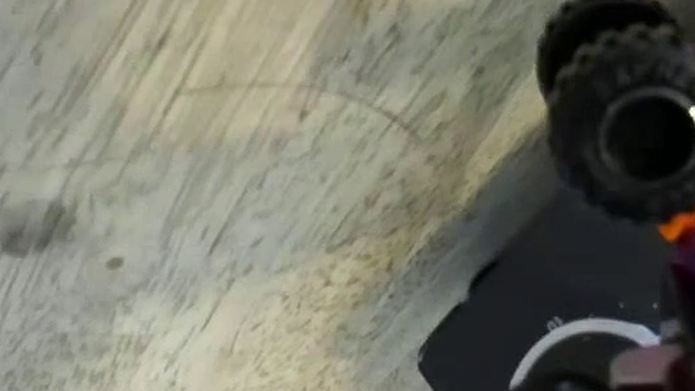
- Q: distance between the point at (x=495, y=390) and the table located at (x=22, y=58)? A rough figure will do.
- About 12 cm.
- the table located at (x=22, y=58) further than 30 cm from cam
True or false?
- False.
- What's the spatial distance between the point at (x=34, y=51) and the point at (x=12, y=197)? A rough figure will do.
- About 3 cm.
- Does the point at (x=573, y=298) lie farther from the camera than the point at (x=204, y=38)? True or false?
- True.
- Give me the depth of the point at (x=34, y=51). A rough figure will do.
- About 16 cm.
